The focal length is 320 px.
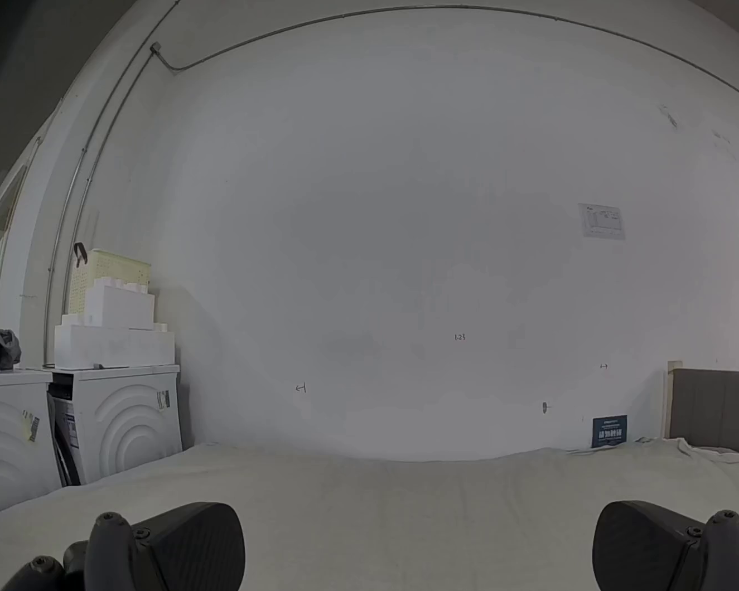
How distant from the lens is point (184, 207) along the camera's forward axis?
158.1cm

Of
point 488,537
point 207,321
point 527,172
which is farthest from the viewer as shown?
point 207,321

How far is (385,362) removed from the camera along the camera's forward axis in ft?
3.909

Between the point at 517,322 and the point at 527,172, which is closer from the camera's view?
the point at 517,322

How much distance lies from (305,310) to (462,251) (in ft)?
2.214

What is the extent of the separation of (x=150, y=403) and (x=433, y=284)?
1.251 meters

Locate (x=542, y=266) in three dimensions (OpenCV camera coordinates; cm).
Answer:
(68.2, -13.7, 113.5)

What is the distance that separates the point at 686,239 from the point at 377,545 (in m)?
1.794

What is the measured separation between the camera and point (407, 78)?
4.748 feet

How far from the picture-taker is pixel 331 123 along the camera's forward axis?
1.468m

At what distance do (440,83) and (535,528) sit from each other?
1.855m

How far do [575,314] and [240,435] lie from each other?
1530 millimetres

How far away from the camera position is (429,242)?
4.087 feet

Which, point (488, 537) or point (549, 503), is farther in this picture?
point (549, 503)

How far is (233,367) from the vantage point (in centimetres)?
133.2

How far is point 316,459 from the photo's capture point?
3.432ft

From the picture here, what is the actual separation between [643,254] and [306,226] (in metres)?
1.507

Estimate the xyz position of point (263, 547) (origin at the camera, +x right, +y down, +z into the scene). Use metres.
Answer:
(-0.233, 0.476, 0.467)

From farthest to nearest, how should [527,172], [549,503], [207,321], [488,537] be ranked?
[207,321]
[527,172]
[549,503]
[488,537]

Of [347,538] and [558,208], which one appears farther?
[558,208]

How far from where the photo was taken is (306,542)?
0.495 metres

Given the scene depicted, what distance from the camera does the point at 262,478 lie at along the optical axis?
0.836 meters

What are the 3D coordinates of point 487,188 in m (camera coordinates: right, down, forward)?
(0.481, -0.471, 1.241)
